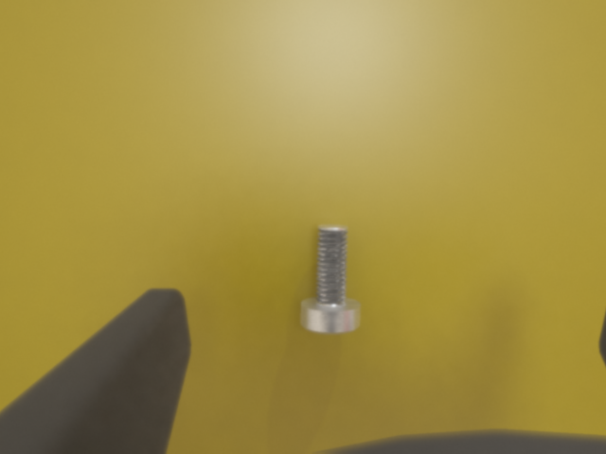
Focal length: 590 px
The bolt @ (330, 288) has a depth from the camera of 14.6 centimetres.
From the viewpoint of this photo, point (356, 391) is 16.1 centimetres away.
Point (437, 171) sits 15.3 centimetres from the camera.
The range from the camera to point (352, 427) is 16.2 centimetres.
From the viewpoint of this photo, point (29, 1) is 14.5 centimetres away.
